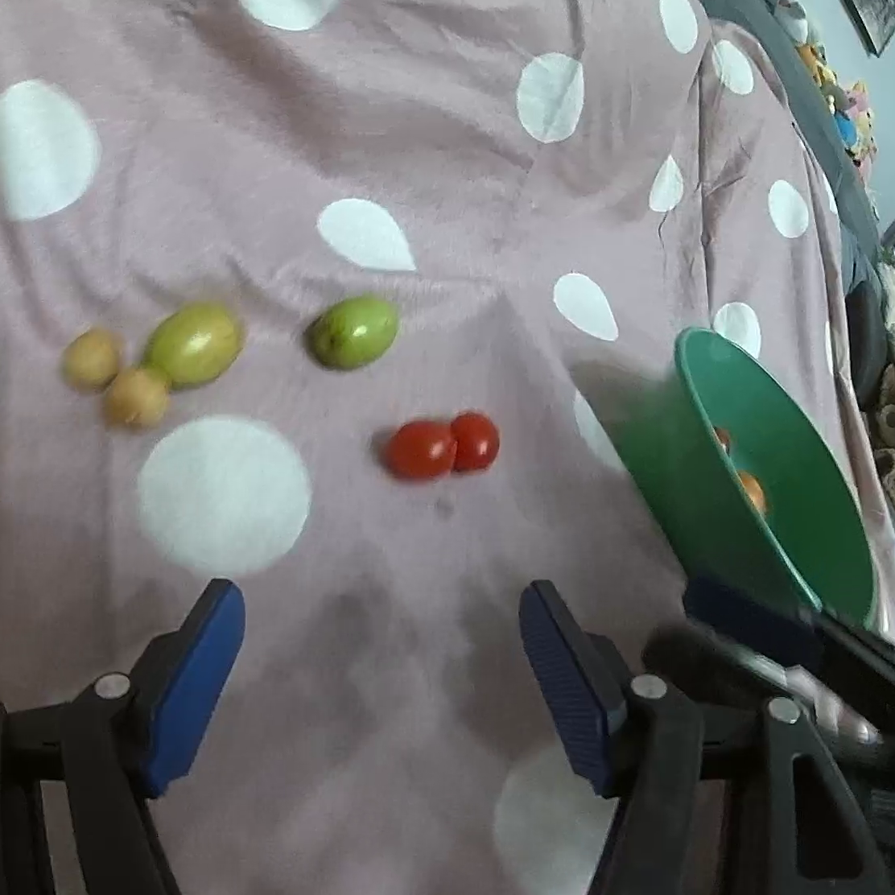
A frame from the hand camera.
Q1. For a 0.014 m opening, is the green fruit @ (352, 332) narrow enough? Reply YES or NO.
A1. NO.

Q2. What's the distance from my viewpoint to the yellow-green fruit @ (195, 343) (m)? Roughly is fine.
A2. ~0.19 m.

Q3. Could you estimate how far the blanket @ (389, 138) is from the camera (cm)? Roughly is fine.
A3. ~25 cm.

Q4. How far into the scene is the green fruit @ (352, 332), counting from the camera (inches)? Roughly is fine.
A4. ~9 in.

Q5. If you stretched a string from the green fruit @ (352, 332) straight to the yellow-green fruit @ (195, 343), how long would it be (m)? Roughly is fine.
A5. ~0.07 m.

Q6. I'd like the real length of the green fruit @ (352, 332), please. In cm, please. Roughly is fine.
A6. ~5 cm.

